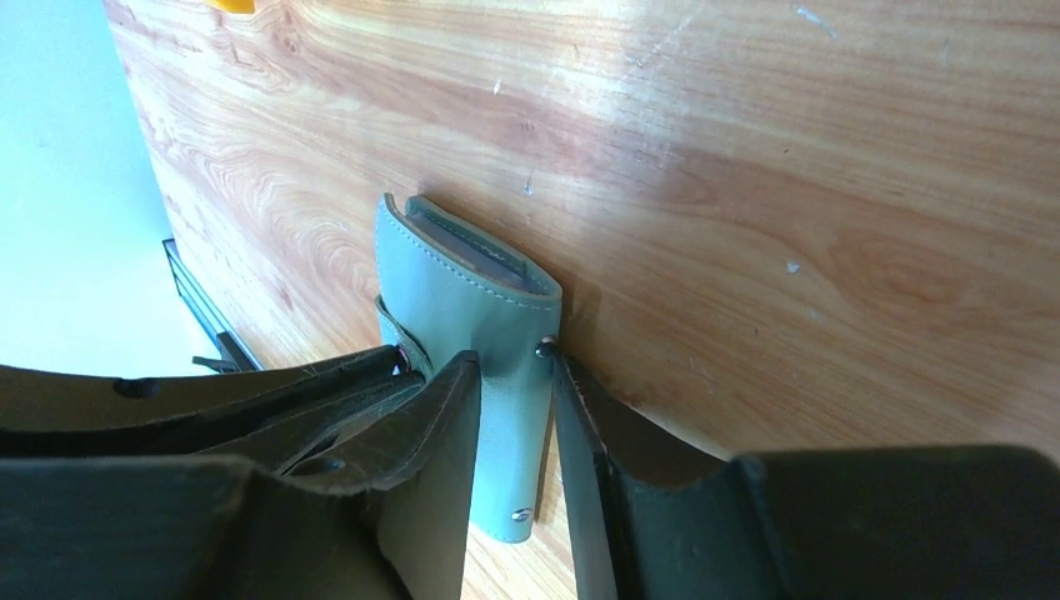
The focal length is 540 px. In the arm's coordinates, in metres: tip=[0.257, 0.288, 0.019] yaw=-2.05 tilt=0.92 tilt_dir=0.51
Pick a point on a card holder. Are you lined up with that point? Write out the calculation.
Card holder: pixel (475, 288)
Spot straight below the gripper: (522, 360)
Gap right in the picture ≈ -0.009 m
Gap up in the picture ≈ 0.021 m
Picture right, in the arm's axes = (cos(yaw), sin(yaw)) = (cos(-2.05), sin(-2.05)) = (-0.461, -0.887)
Picture up, in the arm's axes = (-sin(yaw), cos(yaw)) = (0.887, -0.461)
Move = gap right × picture right + gap up × picture up = -0.009 × (-0.461, -0.887) + 0.021 × (0.887, -0.461) = (0.023, -0.002) m
Goal = tip + move = (0.257, 0.288) + (0.023, -0.002) = (0.280, 0.286) m
Distance to move = √(0.023² + (-0.002)²) = 0.023 m
Lined up (within 0.02 m)? 0.023 ≥ 0.02, so no
